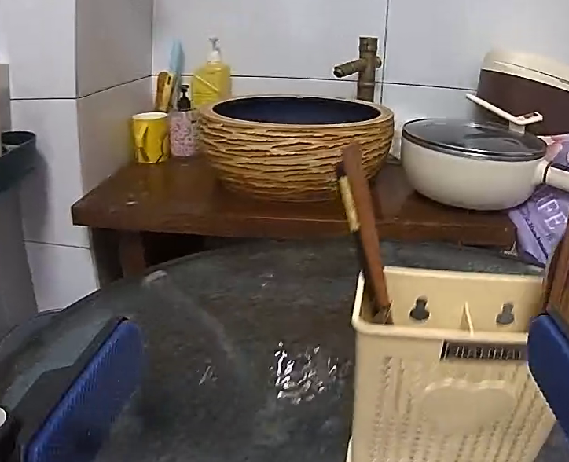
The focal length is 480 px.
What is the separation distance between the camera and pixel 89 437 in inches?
3.52

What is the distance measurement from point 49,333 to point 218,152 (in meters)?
0.466

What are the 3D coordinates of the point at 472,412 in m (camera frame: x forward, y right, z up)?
(0.258, 0.108, -0.111)

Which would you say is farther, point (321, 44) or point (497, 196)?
point (321, 44)

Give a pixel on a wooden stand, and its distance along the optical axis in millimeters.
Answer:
[291, 212], 816 millimeters

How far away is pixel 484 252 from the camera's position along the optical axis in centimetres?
67.6

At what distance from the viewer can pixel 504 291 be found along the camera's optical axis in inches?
11.53

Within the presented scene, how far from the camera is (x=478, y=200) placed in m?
0.784

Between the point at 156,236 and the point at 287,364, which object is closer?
the point at 287,364

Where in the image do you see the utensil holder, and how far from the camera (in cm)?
[444, 405], 25.9 cm

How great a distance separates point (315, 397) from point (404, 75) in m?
0.927

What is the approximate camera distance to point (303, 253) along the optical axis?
2.243ft

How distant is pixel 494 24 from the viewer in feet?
3.444

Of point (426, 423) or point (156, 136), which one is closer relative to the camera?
point (426, 423)

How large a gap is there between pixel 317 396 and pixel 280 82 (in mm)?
901

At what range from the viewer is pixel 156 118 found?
1037mm

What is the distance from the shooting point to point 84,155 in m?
0.863

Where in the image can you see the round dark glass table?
(220,357)

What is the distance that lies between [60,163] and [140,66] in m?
0.358

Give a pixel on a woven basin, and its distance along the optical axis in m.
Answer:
(295, 149), 0.777 m

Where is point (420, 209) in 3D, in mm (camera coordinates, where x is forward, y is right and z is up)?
(833, 240, 36)
